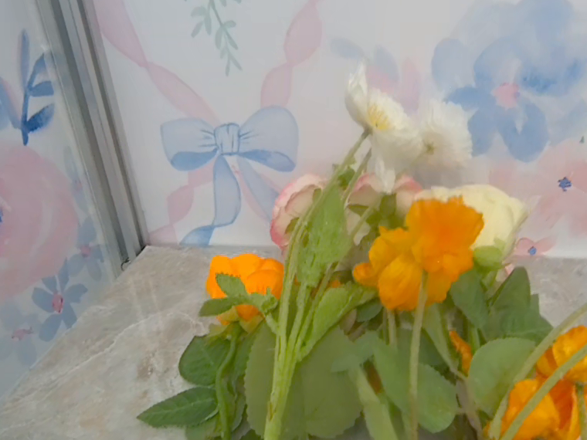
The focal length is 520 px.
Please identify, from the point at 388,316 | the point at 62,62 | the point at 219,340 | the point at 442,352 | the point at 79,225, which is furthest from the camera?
the point at 79,225

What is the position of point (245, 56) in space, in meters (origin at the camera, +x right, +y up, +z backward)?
(-0.040, 0.140, -0.501)

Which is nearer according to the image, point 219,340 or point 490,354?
point 490,354

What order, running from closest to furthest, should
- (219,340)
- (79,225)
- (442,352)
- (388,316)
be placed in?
(442,352)
(388,316)
(219,340)
(79,225)

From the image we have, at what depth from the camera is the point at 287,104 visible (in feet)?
1.669

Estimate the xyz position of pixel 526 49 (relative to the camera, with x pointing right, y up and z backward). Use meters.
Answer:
(0.204, 0.138, -0.434)

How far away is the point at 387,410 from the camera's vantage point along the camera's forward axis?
220 mm

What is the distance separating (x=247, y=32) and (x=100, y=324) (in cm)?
27.1

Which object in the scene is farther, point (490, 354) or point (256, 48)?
point (256, 48)

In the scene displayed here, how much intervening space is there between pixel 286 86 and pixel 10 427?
0.333 meters

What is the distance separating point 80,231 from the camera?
1.803 feet

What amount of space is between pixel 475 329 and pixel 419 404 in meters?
0.061

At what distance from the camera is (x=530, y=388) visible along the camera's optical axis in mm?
224

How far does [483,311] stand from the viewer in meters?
0.289

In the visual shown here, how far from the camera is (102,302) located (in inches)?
18.77

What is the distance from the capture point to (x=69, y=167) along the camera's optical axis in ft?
1.755

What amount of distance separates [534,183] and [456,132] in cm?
12.3

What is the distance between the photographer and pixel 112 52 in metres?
0.534

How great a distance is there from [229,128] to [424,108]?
0.631 feet

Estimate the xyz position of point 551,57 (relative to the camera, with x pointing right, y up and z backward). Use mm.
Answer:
(226, 132, -432)

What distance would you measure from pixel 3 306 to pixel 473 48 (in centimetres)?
44.6

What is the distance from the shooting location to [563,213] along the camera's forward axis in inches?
18.79
